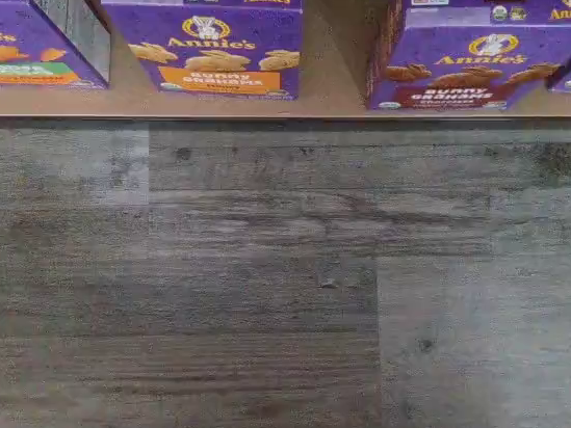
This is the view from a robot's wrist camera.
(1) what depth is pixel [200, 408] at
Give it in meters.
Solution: approx. 0.66 metres
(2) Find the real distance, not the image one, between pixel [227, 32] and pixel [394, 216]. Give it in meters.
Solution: approx. 0.30 metres
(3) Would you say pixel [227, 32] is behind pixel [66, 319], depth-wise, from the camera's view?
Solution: nope
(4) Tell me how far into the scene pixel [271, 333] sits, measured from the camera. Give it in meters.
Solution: approx. 0.67 metres
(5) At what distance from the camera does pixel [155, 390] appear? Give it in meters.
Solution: approx. 0.66 metres
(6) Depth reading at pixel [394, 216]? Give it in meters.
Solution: approx. 0.68 metres
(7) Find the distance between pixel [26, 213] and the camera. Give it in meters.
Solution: approx. 0.68 metres
